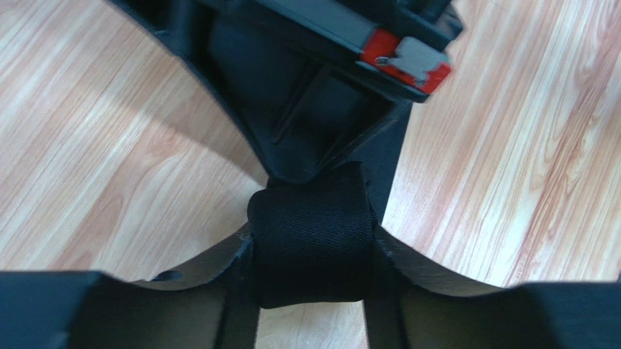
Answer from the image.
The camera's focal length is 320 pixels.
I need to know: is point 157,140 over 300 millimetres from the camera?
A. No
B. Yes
A. No
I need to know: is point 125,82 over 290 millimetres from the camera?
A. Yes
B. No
B. No
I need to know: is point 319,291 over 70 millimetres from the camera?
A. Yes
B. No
A. Yes
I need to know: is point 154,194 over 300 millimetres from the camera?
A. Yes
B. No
B. No
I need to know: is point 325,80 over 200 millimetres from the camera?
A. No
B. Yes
A. No
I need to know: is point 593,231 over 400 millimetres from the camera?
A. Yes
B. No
B. No
